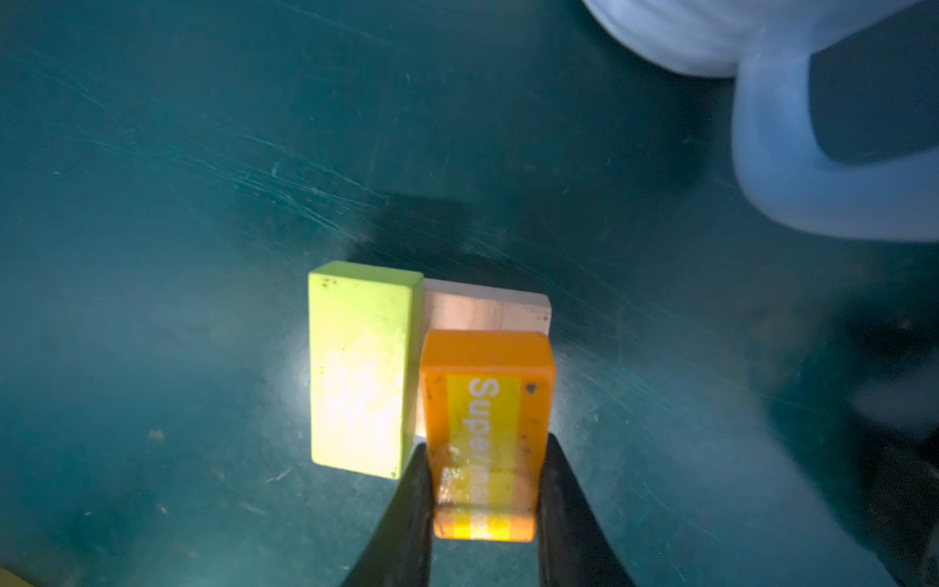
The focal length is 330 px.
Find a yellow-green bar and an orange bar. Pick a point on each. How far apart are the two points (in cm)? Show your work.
Yellow-green bar: pixel (367, 300), depth ≈ 9.2 cm
Orange bar: pixel (487, 373), depth ≈ 7.0 cm
Difference in the image plane ≈ 3.5 cm
Depth difference = 9.2 - 7.0 = 2.2 cm
Total distance = sqrt(difference in the image plane^2 + depth difference^2) = sqrt(3.5^2 + 2.2^2) = 4.1 cm
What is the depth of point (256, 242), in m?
0.123
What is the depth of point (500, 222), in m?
0.113
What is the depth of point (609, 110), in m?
0.103
